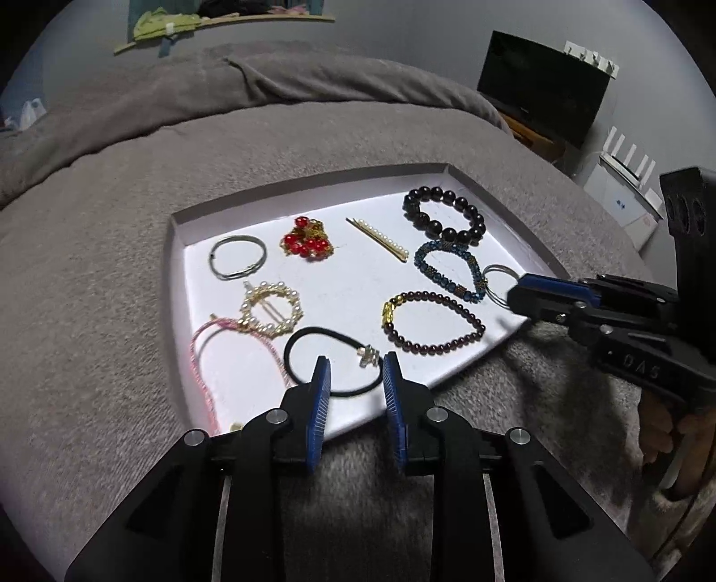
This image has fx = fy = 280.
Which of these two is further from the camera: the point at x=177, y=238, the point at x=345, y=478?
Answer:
the point at x=177, y=238
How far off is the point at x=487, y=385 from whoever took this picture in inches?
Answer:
roughly 6.2 in
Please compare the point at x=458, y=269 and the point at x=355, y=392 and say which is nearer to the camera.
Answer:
the point at x=355, y=392
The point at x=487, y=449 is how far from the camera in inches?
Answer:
roughly 2.6 in
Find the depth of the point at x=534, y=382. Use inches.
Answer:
roughly 6.4 in
